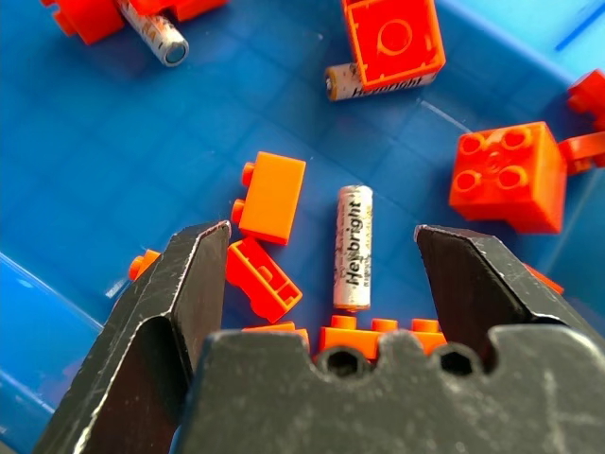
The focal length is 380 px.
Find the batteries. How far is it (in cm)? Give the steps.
Location: (354, 247)
Edges: (351, 310), (355, 186)
Apparent size = sqrt((355 - 351)^2 + (310 - 186)^2) = 124 px
Actual size ≈ 5.2 cm
Distance from the camera = focal length * actual size / apparent size = 380 * 5.2 / 124 = 15.9 cm
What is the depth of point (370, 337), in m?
0.14
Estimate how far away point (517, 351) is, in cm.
5.5
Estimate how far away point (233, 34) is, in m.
0.19
